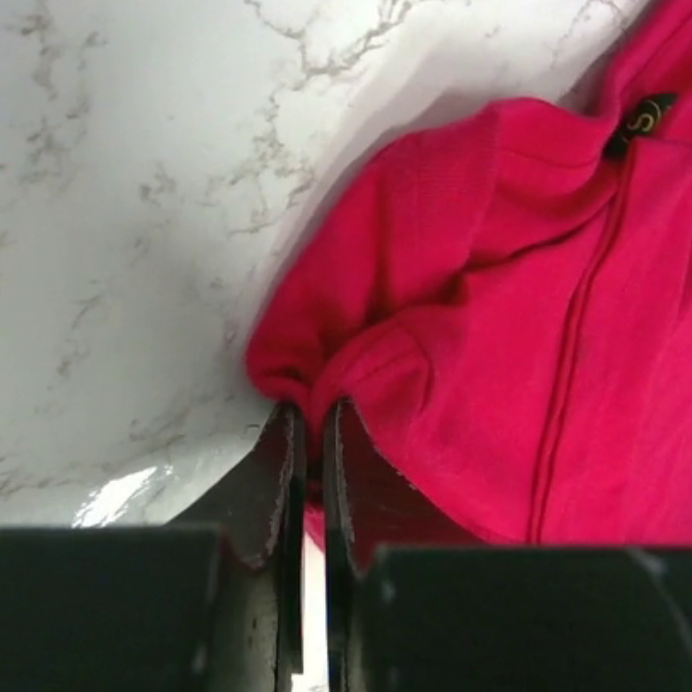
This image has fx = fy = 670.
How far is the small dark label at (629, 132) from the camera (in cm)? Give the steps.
Actual span ≈ 2.5 cm
Opposite edges: (606, 156), (669, 94)
Span in the image = √((669 − 606)² + (156 − 94)²) = 88 px
Distance from the camera = focal length × actual span / span in the image = 670 × 2.5 / 88 = 19.0 cm
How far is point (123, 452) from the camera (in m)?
0.129
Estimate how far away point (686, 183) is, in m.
0.197
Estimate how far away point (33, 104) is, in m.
0.098
